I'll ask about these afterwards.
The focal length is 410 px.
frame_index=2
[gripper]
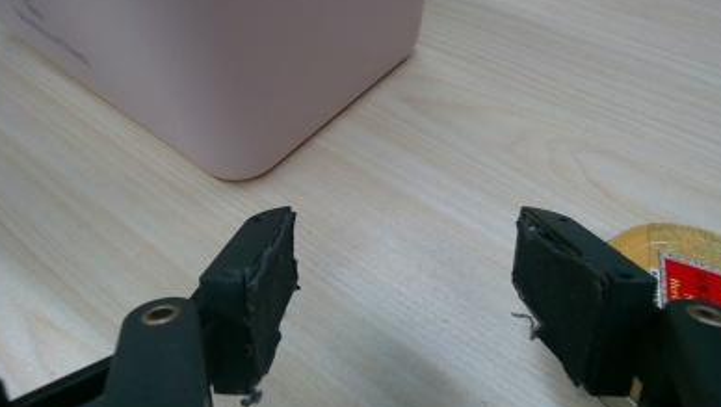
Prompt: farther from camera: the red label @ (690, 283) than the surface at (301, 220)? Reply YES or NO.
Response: NO

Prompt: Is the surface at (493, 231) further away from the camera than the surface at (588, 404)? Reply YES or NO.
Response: YES

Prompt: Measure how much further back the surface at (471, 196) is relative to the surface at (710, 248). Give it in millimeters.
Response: 42

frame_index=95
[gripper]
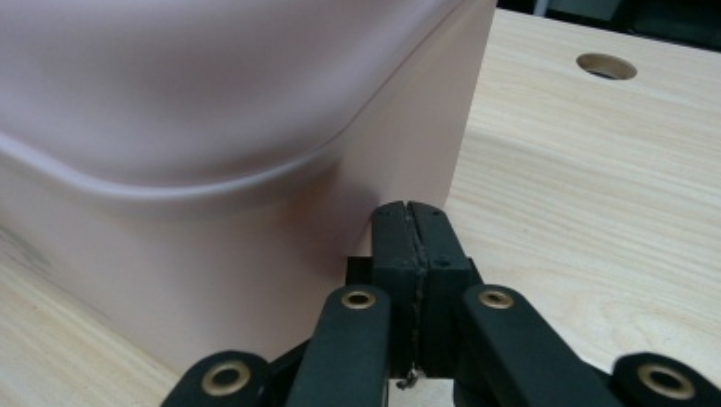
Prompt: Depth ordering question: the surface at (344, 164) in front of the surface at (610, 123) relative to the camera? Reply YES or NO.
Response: YES

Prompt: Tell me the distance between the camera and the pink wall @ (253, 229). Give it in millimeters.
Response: 79

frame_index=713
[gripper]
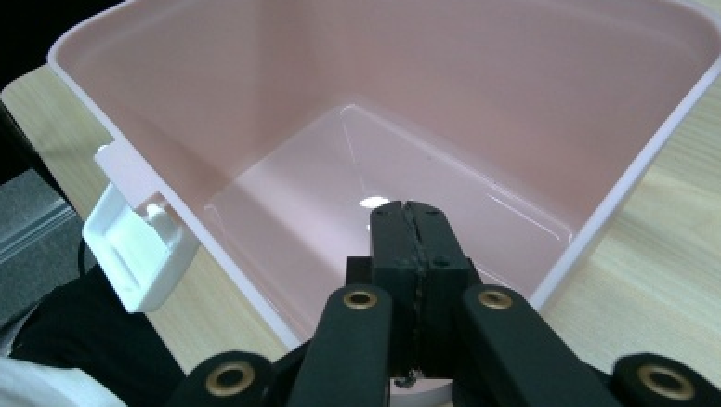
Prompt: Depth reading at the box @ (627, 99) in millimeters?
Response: 159

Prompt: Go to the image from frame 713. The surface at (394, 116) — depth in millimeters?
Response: 291

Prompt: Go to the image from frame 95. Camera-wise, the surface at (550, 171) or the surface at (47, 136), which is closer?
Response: surface at (47, 136)

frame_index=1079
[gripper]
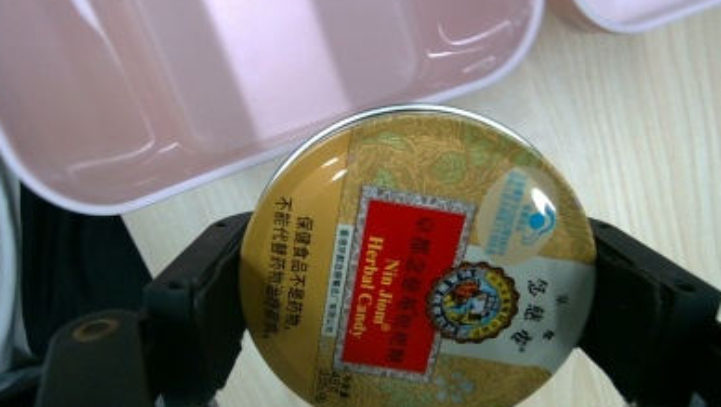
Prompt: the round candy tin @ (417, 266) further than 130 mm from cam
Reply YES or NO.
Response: NO

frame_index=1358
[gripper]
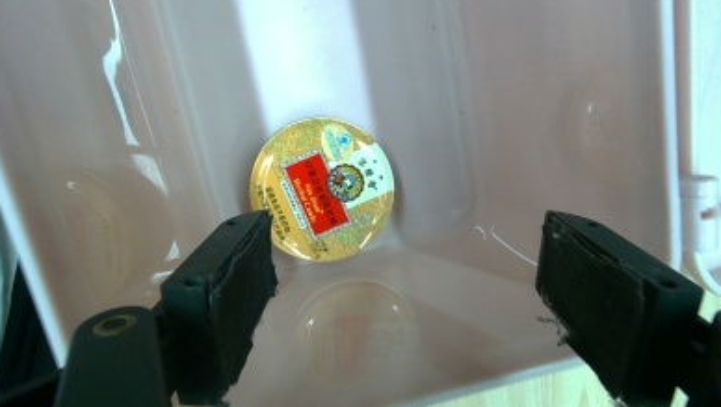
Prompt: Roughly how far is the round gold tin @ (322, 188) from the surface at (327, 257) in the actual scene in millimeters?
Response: 34

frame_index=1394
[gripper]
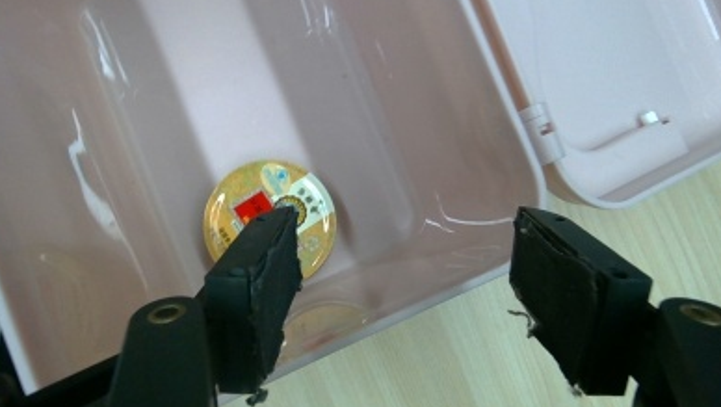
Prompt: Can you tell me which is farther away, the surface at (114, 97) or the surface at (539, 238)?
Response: surface at (114, 97)

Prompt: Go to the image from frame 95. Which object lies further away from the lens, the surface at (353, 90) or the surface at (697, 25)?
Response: surface at (697, 25)

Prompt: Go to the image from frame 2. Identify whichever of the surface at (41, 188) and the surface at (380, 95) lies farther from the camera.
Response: surface at (380, 95)

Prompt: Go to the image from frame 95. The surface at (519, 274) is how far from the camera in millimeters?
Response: 195

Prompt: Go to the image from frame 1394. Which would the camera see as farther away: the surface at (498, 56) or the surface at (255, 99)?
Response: surface at (255, 99)

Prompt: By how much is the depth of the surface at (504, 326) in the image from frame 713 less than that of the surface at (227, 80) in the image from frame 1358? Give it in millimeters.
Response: 142

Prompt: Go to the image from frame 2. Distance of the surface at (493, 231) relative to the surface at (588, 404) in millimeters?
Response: 68

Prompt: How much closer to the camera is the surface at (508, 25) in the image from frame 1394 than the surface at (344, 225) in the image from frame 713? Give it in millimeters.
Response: 97

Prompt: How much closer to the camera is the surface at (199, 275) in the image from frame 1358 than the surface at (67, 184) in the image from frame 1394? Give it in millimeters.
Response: 156

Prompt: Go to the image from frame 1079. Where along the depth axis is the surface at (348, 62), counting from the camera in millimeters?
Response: 233

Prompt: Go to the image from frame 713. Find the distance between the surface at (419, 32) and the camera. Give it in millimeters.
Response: 223

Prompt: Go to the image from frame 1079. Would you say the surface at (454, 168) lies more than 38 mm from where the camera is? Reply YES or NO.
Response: YES

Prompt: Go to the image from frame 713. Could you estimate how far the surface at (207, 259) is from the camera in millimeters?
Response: 250

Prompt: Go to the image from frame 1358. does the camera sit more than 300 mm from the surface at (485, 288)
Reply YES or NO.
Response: NO

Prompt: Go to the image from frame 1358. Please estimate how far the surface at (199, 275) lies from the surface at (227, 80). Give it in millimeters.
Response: 159

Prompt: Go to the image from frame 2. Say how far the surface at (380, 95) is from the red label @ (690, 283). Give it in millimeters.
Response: 153

